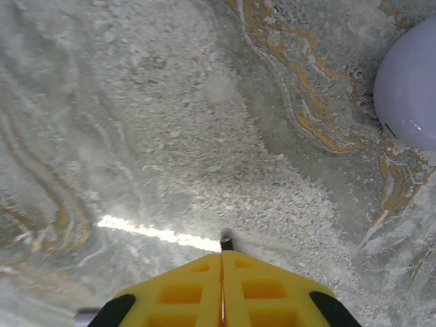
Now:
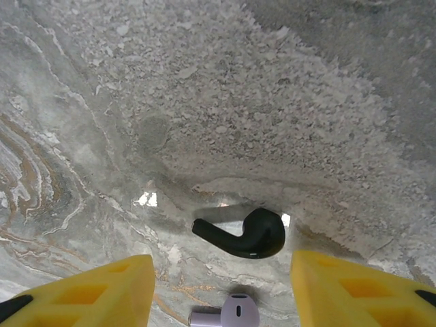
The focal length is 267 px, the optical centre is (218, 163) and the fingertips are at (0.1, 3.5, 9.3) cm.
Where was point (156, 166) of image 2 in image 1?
[176, 226]
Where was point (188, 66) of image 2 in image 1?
[215, 165]
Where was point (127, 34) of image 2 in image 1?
[177, 137]
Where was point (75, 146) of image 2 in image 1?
[112, 204]
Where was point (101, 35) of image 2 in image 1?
[157, 134]
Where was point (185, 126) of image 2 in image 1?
[204, 202]
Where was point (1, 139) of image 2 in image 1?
[45, 190]
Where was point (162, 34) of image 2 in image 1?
[202, 142]
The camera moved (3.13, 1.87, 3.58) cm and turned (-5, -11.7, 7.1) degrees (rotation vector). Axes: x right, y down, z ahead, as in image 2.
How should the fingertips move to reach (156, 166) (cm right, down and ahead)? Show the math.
Match in image 1: (176, 226)
Lens distortion: small
Corrected for the turn = (176, 226) rotated by (5, 11.7, -7.1) degrees = (237, 203)
Disparity in x = 237 - 156 = 81 px
Pixels from centre = 237 - 218 = 19 px
Depth = (focal length · move right - pixels from centre · move ahead) / disparity = (267 · 3.13 - 19 · 3.58) / 81 = (835.71 - 68.02) / 81 = 767.69 / 81 = 9.5 cm
Right of the camera = (x - centre x) · depth / focal length = (156 - 218) · 9.5 / 267 = -2.2 cm
Down from the camera = (y - centre y) · depth / focal length = (166 - 163) · 9.5 / 267 = 0.1 cm
Offset = (right, down, depth) - fingertips = (-2.2, 0.1, 9.5) - (0.1, 3.5, 9.3) = (-2.3, -3.4, 0.2) cm
Between the fingers? no
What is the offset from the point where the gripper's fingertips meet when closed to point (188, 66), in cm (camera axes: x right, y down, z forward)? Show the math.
Match in image 1: (215, 165)
Lens distortion: small
Corrected for the turn = (215, 165) rotated by (5, 11.7, -7.1) degrees = (269, 138)
Disparity in x = 269 - 188 = 81 px
Pixels from centre = 269 - 218 = 51 px
Depth = (focal length · move right - pixels from centre · move ahead) / disparity = (267 · 3.13 - 51 · 3.58) / 81 = (835.71 - 182.58) / 81 = 653.13 / 81 = 8.1 cm
Right of the camera = (x - centre x) · depth / focal length = (188 - 218) · 8.1 / 267 = -0.9 cm
Down from the camera = (y - centre y) · depth / focal length = (66 - 163) · 8.1 / 267 = -2.9 cm
Offset = (right, down, depth) - fingertips = (-0.9, -2.9, 8.1) - (0.1, 3.5, 9.3) = (-1.0, -6.4, -1.2) cm
Between the fingers? no
